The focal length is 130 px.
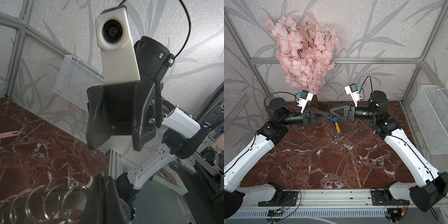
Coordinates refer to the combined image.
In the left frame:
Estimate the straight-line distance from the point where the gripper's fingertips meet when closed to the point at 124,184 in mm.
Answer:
477

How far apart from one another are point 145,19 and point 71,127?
69.4 centimetres

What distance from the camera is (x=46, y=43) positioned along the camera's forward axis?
0.626 m

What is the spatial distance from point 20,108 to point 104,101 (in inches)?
28.78

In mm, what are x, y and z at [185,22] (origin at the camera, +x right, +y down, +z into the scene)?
(332, -386, 600)

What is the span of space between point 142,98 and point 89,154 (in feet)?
2.152

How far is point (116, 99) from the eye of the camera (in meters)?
0.167

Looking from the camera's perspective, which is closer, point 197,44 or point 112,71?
point 112,71

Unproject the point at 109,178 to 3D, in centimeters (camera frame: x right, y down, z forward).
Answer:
(-0.2, 4.3, 8.8)

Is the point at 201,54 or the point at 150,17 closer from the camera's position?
the point at 150,17

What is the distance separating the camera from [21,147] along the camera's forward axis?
1.686 ft

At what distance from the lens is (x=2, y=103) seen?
638mm

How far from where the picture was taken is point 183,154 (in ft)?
1.397

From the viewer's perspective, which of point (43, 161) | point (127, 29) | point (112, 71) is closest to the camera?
point (127, 29)

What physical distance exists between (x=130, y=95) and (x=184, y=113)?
310mm

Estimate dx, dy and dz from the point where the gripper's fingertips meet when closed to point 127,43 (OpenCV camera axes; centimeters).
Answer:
(2.3, -12.2, 4.6)

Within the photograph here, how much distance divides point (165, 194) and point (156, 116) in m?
0.851

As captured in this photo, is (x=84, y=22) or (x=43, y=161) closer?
(x=43, y=161)

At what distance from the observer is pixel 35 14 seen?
1.969 feet

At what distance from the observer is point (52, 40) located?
2.094 feet

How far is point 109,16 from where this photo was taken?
12.4 cm

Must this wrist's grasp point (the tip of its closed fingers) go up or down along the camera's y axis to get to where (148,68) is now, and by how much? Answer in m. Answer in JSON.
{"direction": "up", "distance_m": 0.119}

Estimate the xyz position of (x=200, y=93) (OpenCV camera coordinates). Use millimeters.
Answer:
(471, -90, 708)

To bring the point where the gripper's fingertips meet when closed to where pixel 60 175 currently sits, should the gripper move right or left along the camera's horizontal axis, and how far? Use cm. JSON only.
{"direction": "left", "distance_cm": 21.4}

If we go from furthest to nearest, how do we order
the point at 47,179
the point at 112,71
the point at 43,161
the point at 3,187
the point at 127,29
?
the point at 43,161 → the point at 47,179 → the point at 3,187 → the point at 112,71 → the point at 127,29

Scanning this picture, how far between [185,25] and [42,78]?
30.76 inches

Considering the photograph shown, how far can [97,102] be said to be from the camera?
0.137 meters
